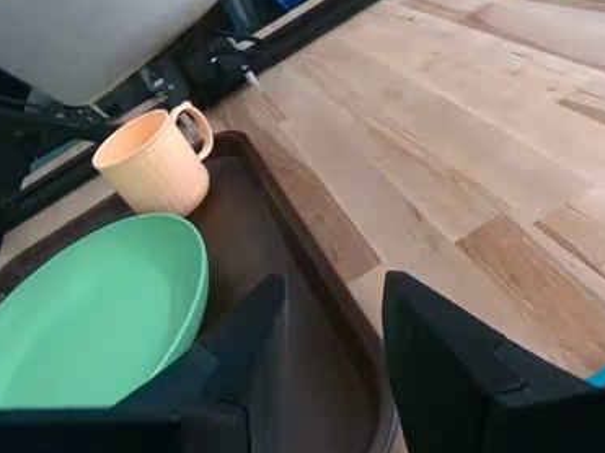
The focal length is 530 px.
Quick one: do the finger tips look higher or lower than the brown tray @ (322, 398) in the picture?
Higher
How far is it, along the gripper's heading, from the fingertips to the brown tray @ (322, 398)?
About 149mm
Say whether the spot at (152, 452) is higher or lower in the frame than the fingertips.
Lower
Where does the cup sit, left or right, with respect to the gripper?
Left
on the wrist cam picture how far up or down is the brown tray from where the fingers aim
Down: 156mm
